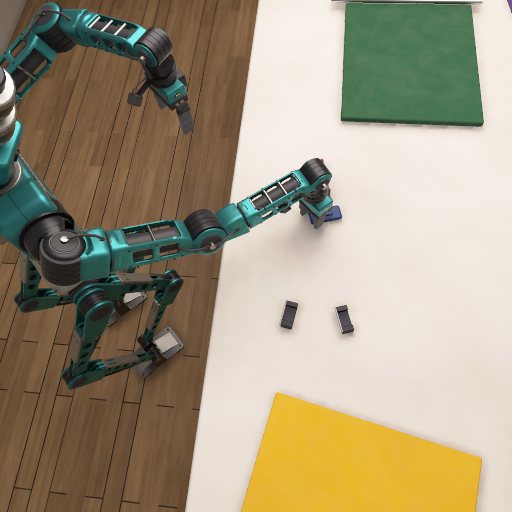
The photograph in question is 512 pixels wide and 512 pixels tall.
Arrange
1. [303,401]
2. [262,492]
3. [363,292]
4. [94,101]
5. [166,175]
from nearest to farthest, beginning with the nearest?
[262,492]
[303,401]
[363,292]
[166,175]
[94,101]

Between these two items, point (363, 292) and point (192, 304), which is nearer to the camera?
point (363, 292)

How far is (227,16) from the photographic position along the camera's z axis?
2.732 metres

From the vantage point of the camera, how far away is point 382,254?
1.280 meters

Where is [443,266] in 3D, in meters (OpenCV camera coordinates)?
(0.495, 0.028, 1.255)

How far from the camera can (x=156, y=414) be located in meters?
1.867

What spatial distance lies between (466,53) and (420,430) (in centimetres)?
116.6

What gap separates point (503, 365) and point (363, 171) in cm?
63.3

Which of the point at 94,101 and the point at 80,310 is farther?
the point at 94,101

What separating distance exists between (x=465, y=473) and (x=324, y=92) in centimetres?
113.2

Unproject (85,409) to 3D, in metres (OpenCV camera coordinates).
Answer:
(-0.679, 0.611, 1.893)

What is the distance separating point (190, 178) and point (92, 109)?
71.3 cm

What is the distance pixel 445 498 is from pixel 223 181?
5.363 ft

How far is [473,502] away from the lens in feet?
3.353

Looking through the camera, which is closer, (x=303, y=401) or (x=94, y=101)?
(x=303, y=401)

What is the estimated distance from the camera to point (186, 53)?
2636 mm

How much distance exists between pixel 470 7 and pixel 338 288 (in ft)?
3.620

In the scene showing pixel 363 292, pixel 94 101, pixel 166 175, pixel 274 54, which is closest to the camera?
pixel 363 292

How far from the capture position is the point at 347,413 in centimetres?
112.4

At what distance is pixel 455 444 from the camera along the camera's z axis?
3.549 feet

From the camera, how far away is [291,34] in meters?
1.629

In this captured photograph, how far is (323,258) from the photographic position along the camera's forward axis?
4.223 feet

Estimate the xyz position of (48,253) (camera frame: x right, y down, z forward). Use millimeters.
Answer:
(-398, -5, 911)
